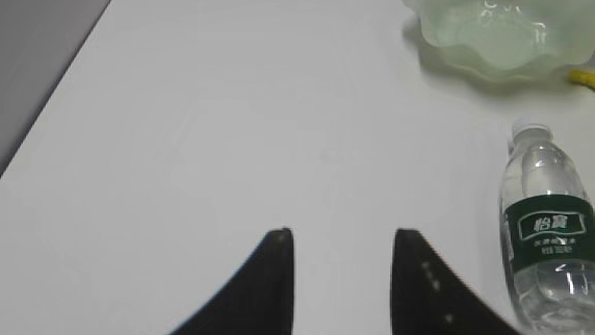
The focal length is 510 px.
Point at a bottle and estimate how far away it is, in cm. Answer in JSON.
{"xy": [553, 243], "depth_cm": 35.2}
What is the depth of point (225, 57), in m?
0.550
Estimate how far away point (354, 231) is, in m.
0.408
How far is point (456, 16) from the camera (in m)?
0.607
